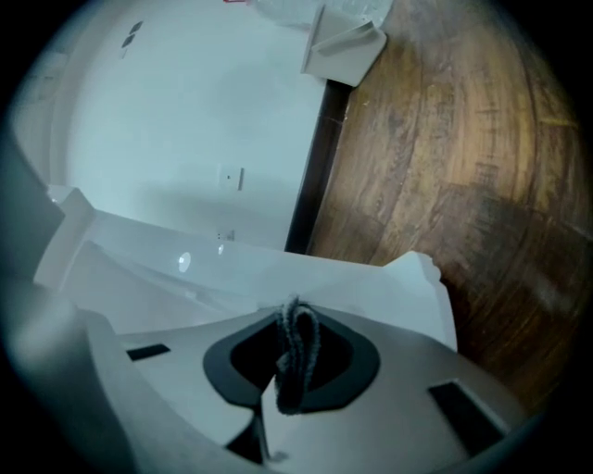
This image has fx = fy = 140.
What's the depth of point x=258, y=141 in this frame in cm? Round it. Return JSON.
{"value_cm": 44}
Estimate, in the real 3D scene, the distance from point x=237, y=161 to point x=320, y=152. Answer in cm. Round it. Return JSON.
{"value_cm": 31}
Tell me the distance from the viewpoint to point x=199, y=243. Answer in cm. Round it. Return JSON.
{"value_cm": 10}
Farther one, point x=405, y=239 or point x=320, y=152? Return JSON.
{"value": "point x=320, y=152"}
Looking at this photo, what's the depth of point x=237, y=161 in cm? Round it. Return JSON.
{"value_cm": 47}
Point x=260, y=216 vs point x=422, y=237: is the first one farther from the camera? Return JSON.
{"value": true}
